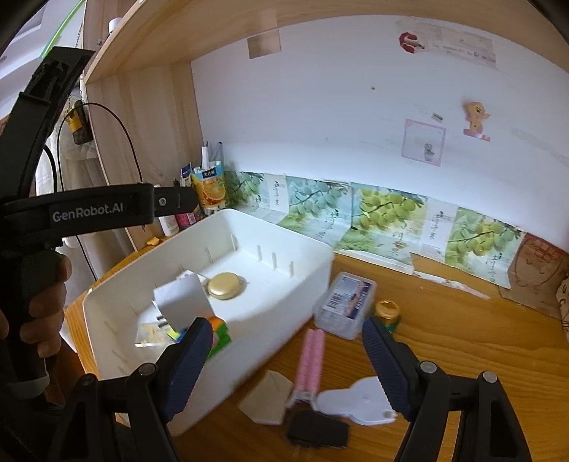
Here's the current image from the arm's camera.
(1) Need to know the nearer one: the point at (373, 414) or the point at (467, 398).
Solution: point at (467, 398)
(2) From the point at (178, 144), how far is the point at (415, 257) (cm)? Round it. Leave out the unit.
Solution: 61
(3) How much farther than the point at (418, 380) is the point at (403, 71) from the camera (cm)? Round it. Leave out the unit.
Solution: 22
